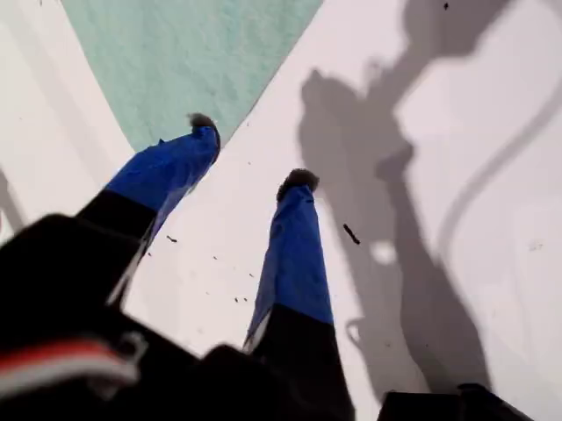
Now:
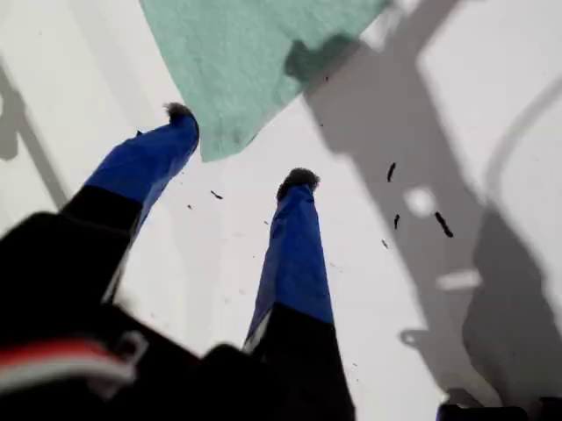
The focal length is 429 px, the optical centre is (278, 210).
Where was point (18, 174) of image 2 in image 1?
out of view
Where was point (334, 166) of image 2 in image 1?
[264, 200]
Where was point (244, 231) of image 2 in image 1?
[197, 270]
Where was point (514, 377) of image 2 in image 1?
[434, 369]
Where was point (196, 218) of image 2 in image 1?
[155, 265]
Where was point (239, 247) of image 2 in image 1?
[194, 286]
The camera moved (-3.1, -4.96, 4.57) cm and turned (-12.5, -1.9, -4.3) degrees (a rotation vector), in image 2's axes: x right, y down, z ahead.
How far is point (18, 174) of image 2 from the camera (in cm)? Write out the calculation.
Match in image 1: out of view, so can't triangulate
Estimated depth ≈ 44.1 cm
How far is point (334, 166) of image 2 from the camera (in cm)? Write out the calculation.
Match in image 1: (264, 200)
Lens distortion: small
Without the rotation = (264, 200) rotated by (12.5, 1.9, 4.3) degrees = (282, 104)
Parallax in y = 104 - 166 = -62 px
Pixels from centre = 104 - 210 = -106 px
Depth = (focal length · move down - pixels from centre · move ahead) / parallax = (429 · (-4.96) - (-106) · 4.57) / (-62) = (-2127.84 - (-484.42)) / (-62) = -1643.42 / (-62) = 26.5 cm
